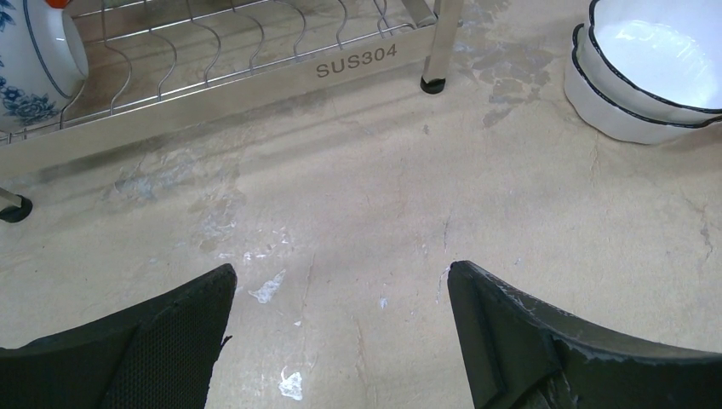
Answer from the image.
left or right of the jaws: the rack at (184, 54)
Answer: left
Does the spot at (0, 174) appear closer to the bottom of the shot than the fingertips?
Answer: Nope
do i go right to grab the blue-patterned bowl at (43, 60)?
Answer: Nope
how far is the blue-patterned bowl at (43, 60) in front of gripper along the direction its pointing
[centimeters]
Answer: 15.9
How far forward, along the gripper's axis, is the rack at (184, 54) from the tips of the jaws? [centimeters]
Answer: 28.6
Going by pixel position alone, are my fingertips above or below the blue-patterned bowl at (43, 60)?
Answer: Below
